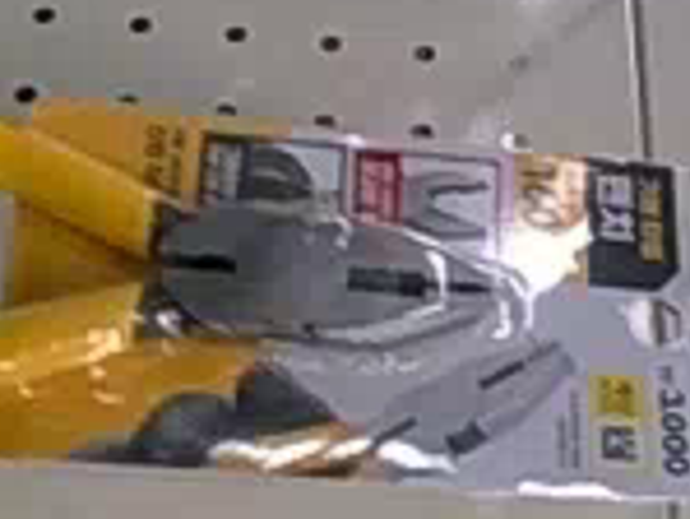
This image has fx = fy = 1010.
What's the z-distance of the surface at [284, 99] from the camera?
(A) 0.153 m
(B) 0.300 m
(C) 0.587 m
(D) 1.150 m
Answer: B
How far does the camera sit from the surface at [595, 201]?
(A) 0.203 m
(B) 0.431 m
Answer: A
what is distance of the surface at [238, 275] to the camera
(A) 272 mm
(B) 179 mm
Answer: B
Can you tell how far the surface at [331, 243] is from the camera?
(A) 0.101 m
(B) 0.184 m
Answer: B
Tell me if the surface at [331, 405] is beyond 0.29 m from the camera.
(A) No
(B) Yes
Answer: A
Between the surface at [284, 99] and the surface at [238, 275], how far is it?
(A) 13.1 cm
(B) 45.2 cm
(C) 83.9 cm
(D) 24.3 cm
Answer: A
